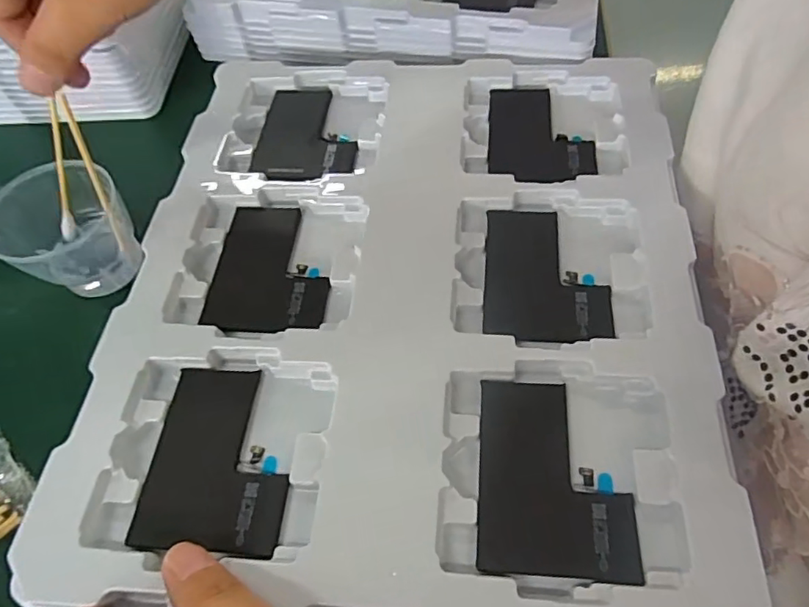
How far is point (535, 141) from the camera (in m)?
0.32
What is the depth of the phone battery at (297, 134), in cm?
33.6
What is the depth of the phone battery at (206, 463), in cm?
23.4
